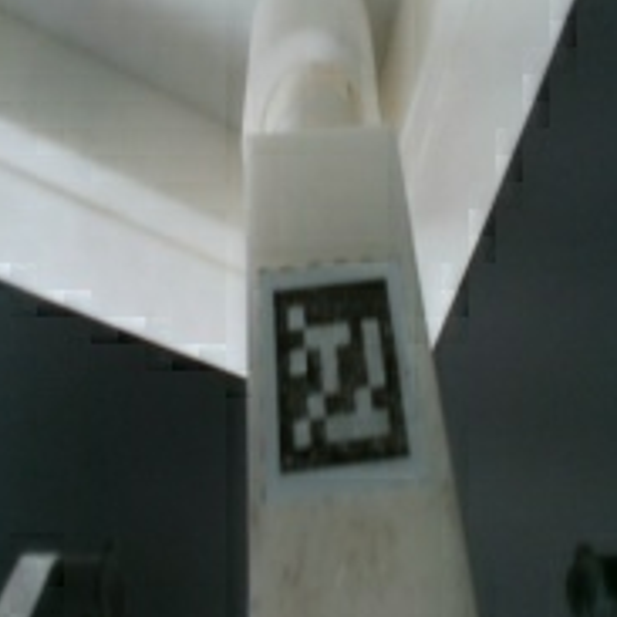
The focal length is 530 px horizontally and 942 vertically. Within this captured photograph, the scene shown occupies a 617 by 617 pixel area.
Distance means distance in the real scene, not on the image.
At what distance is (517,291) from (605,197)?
0.031m

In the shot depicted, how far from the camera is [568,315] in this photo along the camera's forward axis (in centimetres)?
18.5

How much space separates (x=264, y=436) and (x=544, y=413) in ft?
0.511

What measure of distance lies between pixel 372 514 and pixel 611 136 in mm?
123

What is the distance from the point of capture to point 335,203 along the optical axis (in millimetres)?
101

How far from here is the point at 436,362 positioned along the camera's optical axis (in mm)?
193

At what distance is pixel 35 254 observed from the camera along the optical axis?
5.51 inches

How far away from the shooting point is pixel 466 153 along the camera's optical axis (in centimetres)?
12.9

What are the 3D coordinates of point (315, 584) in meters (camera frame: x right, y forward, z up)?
(0.001, 0.075, -0.022)

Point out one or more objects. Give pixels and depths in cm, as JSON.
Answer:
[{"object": "leg", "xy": [352, 446], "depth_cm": 8.3}]

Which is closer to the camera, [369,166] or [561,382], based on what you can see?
[369,166]

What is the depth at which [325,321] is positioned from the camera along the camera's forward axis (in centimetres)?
9.2

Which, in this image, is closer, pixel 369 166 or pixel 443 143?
pixel 369 166

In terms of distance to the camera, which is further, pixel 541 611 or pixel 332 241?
pixel 541 611

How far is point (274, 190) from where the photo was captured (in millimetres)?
102

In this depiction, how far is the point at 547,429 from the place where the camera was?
0.682ft

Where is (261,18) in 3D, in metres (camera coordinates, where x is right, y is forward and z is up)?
(-0.012, 0.133, 0.041)

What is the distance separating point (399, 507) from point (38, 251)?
10.6 centimetres
